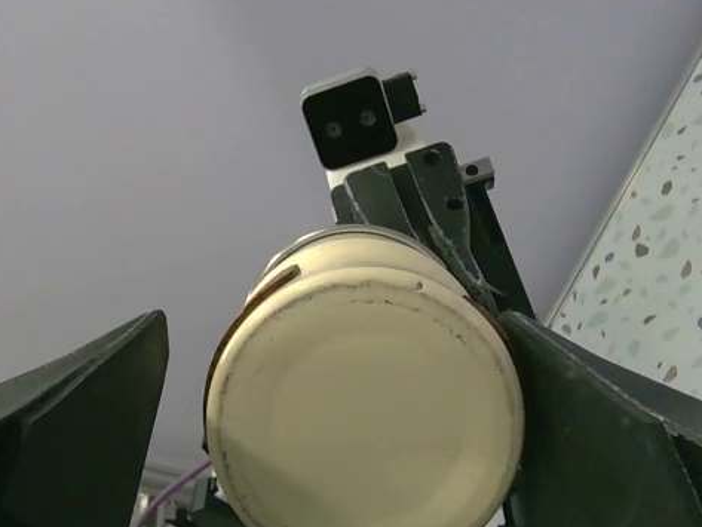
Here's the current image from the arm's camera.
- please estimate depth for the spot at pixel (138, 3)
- In camera coordinates, the spot at pixel (138, 3) has a depth of 617 mm.
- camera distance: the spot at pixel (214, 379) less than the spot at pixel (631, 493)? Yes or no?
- no
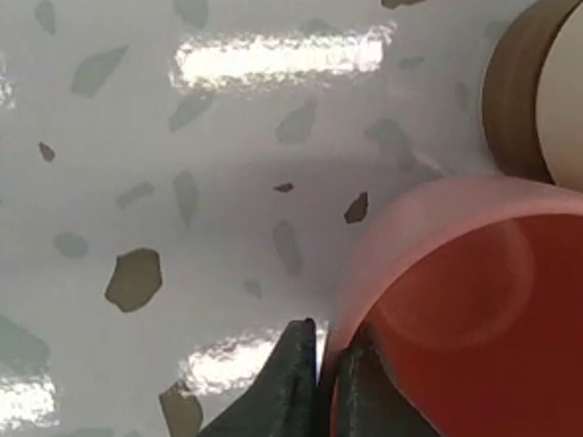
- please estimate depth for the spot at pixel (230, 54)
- In camera coordinates, the spot at pixel (230, 54) has a depth of 216 mm.
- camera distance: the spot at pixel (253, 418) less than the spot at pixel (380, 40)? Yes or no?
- yes
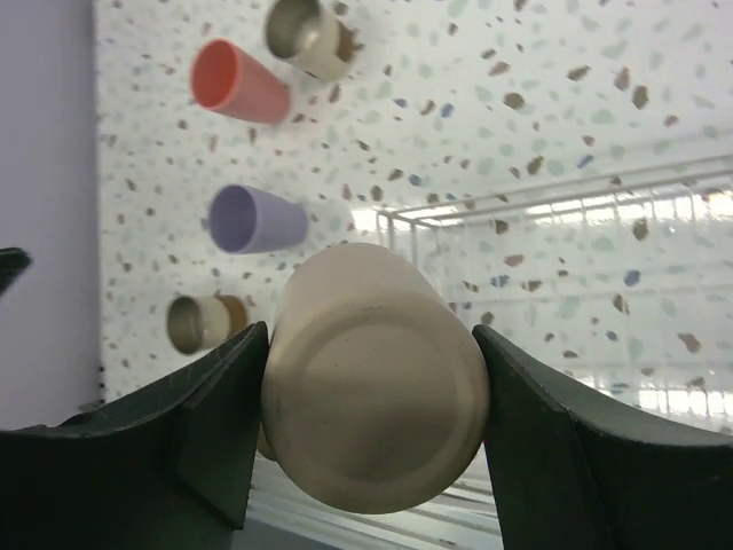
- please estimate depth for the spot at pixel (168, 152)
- In camera coordinates, the spot at pixel (168, 152) has a depth of 690 mm.
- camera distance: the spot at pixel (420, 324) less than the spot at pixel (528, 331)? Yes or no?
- yes
